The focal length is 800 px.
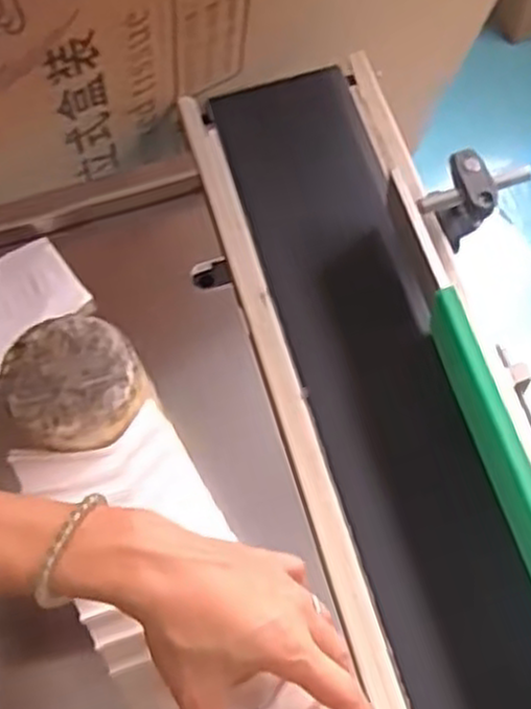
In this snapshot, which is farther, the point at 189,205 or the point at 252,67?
the point at 252,67

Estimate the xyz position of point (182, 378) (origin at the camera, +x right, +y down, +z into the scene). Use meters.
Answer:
(-0.077, 0.024, 0.742)

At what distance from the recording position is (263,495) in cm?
77.6

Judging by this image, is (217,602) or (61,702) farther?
(61,702)

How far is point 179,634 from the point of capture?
36.5 centimetres

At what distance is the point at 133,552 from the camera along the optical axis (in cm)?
36.3

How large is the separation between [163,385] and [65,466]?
0.266 metres

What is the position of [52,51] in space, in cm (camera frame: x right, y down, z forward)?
(-14.0, -19.7, 55.9)

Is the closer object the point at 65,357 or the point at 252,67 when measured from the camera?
the point at 65,357

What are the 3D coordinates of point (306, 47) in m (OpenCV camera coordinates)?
(0.037, -0.266, 0.734)

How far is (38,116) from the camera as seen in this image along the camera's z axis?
617mm

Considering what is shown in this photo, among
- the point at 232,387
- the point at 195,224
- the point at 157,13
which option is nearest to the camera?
the point at 157,13

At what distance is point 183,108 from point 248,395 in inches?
10.06

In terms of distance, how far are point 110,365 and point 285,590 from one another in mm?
173

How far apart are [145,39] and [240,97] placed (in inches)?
4.84

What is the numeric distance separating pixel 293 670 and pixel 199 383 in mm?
391

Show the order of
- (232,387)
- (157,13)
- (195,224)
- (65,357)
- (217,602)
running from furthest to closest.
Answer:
(232,387)
(195,224)
(157,13)
(65,357)
(217,602)

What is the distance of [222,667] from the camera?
37.3 cm

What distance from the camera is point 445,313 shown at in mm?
534

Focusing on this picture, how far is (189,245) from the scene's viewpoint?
675 millimetres

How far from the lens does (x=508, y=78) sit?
6.274 ft

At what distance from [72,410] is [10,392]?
0.041 metres

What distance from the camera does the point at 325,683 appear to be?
38.9 centimetres
